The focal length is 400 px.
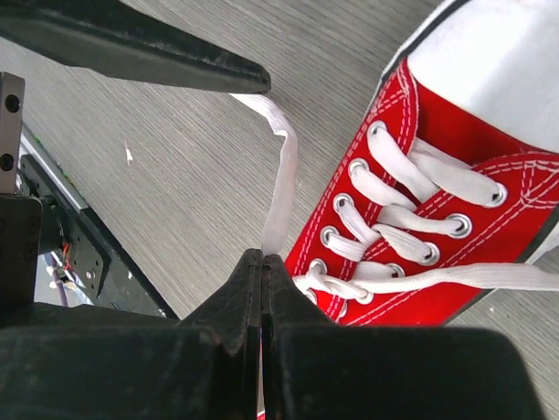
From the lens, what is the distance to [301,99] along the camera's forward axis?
0.746 feet

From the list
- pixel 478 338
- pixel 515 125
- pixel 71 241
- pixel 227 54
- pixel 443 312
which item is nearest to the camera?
pixel 478 338

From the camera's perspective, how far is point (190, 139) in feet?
0.971

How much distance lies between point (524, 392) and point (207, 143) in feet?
0.887

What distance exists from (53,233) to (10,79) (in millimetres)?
356

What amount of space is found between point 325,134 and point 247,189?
0.074m

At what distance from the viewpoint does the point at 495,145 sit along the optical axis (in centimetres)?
13.7

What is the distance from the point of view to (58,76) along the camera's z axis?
0.398m

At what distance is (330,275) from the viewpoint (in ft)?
0.567

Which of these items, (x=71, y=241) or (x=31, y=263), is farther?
(x=71, y=241)

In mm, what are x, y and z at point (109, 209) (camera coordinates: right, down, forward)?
(-174, -1, 399)

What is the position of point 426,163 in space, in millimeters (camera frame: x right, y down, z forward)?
(55, -17, 148)

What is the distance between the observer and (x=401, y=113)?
0.488ft

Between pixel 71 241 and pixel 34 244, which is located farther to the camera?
pixel 71 241

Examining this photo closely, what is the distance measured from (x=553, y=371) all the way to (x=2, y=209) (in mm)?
235

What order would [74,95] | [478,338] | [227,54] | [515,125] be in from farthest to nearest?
[74,95], [515,125], [227,54], [478,338]

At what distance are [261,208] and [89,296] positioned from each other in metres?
0.301

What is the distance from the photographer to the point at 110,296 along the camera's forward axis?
1.426ft

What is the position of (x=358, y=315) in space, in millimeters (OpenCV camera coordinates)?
(34, 45, 170)

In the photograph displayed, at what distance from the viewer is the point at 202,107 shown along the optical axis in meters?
0.279

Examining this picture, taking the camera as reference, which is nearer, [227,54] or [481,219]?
[227,54]

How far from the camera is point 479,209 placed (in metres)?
0.143
